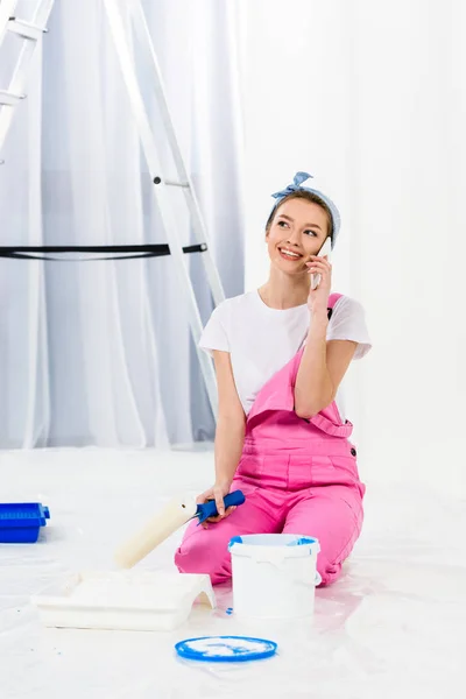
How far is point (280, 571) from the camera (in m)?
3.495
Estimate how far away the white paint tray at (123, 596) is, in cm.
342.2
